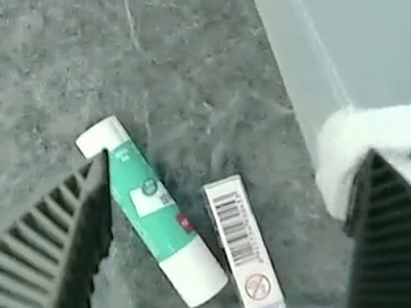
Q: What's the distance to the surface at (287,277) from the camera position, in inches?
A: 10.3 in
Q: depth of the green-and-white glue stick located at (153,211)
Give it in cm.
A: 23.9 cm
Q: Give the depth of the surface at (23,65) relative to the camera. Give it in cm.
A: 25.4 cm
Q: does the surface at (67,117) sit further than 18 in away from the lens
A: No
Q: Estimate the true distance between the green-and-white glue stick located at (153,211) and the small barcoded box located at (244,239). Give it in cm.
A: 3.9 cm
